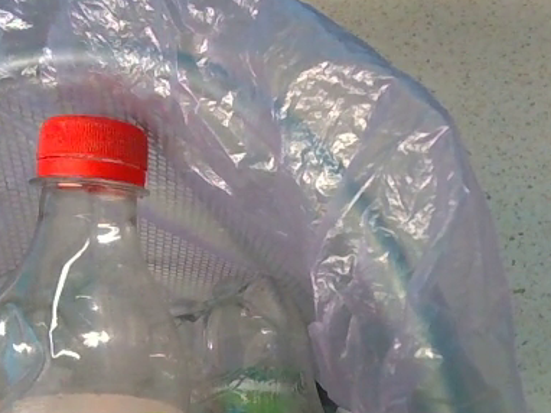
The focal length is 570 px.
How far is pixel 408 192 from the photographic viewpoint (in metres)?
0.086

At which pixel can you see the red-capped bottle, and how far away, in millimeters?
(74, 299), 161 millimeters

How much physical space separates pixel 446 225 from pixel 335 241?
0.017m

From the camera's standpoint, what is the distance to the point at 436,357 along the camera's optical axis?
0.245ft

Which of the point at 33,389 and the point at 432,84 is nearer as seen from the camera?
the point at 33,389

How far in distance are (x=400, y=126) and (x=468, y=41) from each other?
427 millimetres

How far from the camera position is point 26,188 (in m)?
0.196

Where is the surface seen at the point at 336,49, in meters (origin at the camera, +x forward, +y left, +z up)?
(0.099, -0.011, 0.027)

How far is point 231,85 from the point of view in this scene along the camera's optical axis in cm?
11.1

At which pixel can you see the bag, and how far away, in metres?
(406, 227), 0.084 metres

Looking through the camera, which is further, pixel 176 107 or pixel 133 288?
pixel 133 288

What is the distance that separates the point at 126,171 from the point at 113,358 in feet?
0.176

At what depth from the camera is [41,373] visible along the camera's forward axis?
0.154 metres

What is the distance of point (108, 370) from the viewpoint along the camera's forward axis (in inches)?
6.26

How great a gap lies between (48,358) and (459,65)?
0.405 meters

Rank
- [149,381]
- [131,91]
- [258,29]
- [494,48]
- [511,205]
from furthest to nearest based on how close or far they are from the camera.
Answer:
1. [494,48]
2. [511,205]
3. [149,381]
4. [131,91]
5. [258,29]

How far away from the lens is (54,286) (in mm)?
169

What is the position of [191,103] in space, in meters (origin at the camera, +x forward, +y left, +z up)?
(0.120, 0.018, 0.021)

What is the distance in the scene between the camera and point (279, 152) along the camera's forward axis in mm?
102
